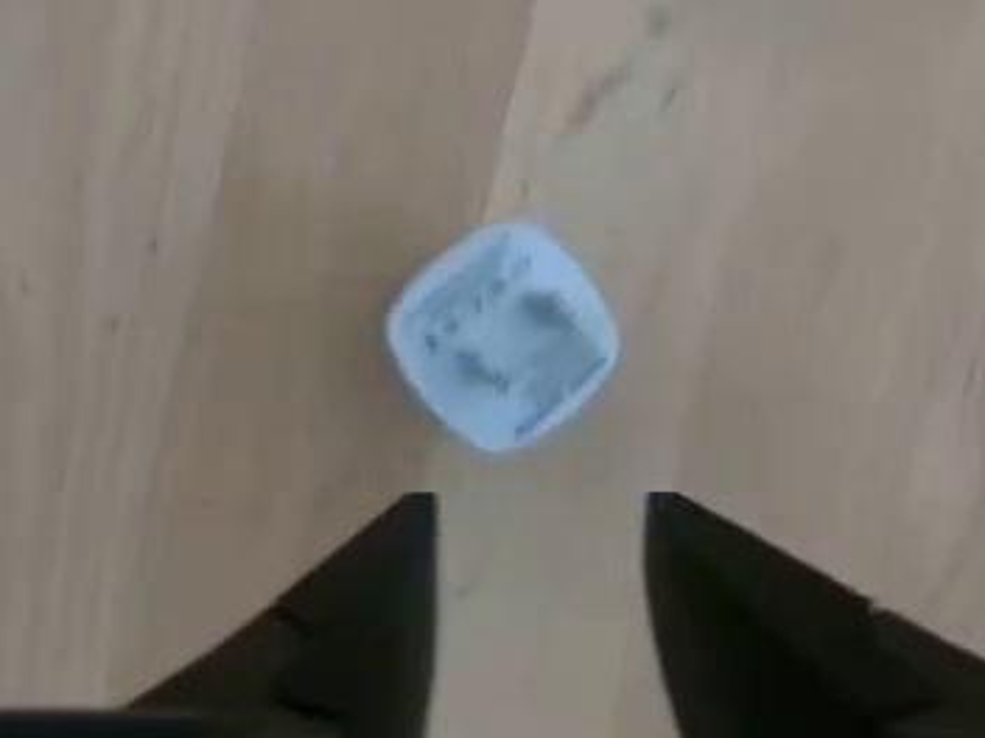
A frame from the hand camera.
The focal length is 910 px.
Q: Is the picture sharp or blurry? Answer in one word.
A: Blurry
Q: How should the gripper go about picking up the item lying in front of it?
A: Align with opposite sides, grip gently
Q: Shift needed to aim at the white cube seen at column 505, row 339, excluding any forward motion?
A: 0.3 cm left; 1.3 cm up.
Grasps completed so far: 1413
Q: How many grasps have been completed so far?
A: So far, 1413 grasps have been completed.
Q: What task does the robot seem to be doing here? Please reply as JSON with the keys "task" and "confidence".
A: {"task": "reaching to pick up a small pale object from a wooden surface", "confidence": "medium"}
